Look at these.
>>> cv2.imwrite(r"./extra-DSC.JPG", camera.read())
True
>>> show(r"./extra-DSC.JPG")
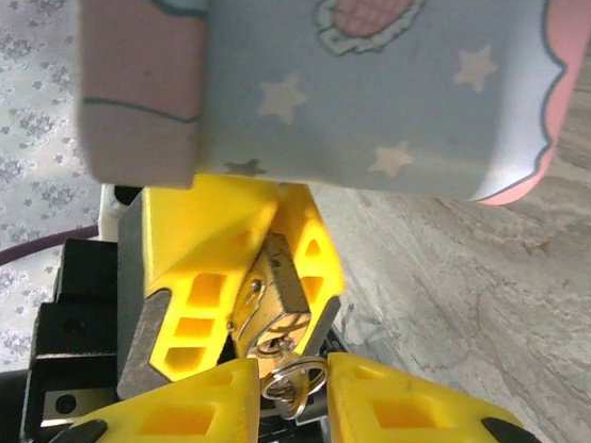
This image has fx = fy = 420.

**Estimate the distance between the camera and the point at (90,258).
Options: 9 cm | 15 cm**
15 cm

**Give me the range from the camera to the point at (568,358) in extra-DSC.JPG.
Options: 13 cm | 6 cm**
13 cm

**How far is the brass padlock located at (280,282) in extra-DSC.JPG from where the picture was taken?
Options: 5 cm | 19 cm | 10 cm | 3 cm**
10 cm

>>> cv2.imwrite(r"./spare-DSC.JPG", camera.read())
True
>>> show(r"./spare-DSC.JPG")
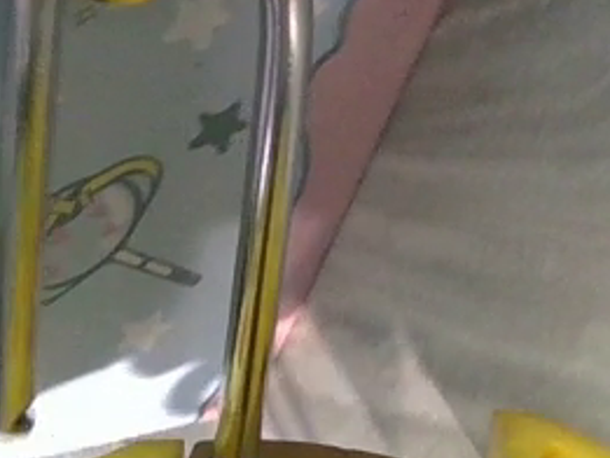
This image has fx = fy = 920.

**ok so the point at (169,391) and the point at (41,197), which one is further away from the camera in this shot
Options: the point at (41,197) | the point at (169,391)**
the point at (169,391)

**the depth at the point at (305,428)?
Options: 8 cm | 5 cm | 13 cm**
13 cm

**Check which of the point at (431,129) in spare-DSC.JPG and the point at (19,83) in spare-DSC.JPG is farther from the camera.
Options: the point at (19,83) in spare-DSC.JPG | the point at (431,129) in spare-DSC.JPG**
the point at (431,129) in spare-DSC.JPG

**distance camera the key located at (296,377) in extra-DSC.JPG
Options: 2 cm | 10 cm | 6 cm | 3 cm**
10 cm

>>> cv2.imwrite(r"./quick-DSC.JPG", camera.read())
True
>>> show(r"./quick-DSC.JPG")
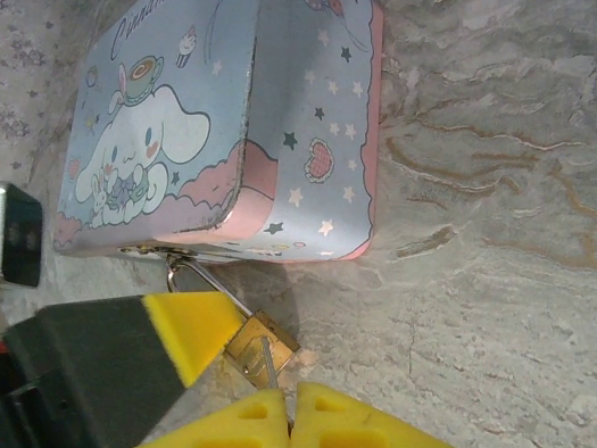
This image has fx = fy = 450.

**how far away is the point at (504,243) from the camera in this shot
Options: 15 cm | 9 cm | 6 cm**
15 cm

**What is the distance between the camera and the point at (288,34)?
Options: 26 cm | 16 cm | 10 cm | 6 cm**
16 cm

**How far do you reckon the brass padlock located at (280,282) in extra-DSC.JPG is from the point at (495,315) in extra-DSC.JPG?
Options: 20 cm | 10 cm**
10 cm

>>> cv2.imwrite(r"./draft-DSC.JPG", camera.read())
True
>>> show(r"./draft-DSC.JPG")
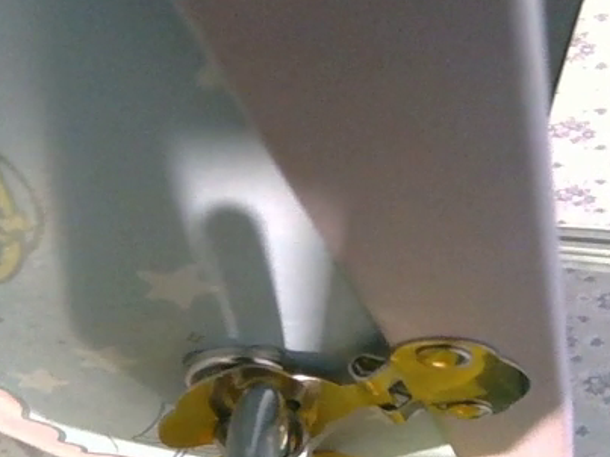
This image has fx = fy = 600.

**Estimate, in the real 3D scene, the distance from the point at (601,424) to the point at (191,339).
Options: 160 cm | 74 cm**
74 cm

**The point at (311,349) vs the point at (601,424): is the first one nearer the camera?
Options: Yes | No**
Yes

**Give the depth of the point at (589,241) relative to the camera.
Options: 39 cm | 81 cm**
81 cm

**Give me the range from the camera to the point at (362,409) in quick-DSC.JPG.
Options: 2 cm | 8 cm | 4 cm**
8 cm

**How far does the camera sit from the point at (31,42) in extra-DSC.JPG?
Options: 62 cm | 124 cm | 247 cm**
62 cm

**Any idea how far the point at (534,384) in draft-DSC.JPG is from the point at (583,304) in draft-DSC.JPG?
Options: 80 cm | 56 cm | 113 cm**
80 cm

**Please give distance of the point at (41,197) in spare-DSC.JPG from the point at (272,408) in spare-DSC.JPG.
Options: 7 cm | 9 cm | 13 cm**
7 cm

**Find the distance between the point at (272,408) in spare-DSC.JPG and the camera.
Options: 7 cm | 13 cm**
13 cm

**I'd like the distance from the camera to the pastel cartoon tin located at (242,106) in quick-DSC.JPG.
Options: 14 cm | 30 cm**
14 cm

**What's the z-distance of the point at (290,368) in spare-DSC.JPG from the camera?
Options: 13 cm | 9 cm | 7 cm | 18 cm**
13 cm

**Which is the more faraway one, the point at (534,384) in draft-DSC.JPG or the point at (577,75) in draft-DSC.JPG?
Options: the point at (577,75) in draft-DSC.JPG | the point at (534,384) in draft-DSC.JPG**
the point at (577,75) in draft-DSC.JPG

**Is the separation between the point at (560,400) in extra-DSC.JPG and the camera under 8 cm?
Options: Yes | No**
No

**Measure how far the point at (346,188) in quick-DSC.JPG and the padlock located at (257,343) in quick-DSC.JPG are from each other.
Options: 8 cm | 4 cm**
8 cm

